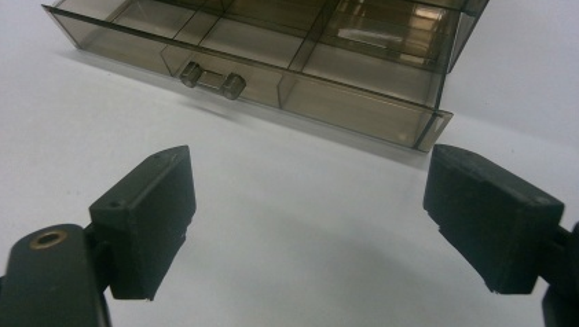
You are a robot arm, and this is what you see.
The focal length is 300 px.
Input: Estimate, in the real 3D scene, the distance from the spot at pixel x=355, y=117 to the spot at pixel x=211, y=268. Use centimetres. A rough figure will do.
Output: ~9 cm.
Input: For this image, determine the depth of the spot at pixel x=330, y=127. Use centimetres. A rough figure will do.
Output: ~16 cm.
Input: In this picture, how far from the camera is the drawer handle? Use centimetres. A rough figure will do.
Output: ~16 cm.
